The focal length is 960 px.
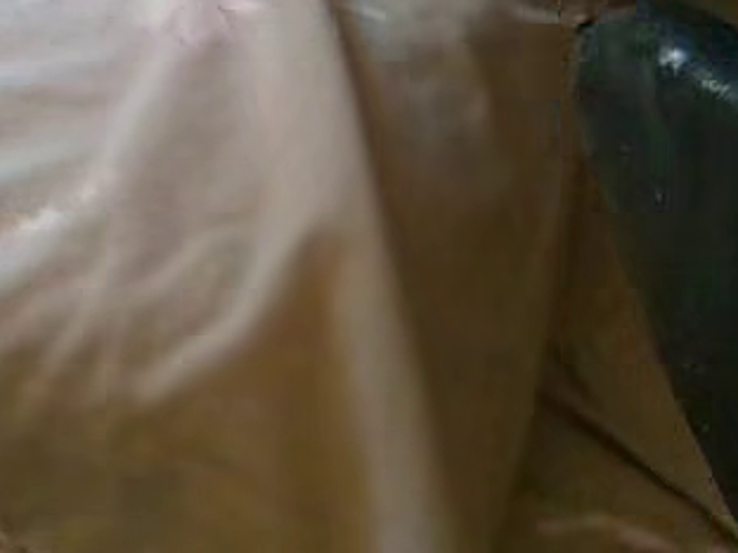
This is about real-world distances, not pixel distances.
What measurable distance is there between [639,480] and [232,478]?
17.2 centimetres

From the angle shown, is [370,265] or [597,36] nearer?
[597,36]

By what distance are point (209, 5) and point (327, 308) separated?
14.5cm

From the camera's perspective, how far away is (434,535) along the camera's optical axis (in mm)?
218

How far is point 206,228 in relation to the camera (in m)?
0.249

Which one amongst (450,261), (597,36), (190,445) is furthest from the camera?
(450,261)

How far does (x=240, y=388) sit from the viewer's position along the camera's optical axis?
0.736 ft

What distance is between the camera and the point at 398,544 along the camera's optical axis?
217 mm

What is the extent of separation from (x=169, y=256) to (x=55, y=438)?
0.053 m

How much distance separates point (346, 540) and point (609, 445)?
15.5cm

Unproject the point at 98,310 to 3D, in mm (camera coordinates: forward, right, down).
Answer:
(238, -68, 9)

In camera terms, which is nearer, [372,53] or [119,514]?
[119,514]

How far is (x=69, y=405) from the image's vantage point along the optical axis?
0.766 ft

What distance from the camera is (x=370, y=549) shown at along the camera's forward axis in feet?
0.719

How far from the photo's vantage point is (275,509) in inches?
8.81

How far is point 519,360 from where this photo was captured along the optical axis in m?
0.290

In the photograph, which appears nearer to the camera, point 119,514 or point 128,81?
point 119,514

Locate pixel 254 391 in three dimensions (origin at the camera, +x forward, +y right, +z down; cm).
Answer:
(22.4, -2.7, 2.6)

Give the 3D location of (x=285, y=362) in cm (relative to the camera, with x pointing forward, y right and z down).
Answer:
(22.5, -2.0, 2.0)

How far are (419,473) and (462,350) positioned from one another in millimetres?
50

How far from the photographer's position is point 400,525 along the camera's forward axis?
0.218 meters

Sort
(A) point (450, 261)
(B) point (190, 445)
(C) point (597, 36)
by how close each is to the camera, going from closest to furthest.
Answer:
(C) point (597, 36) → (B) point (190, 445) → (A) point (450, 261)

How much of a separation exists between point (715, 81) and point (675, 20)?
12 mm
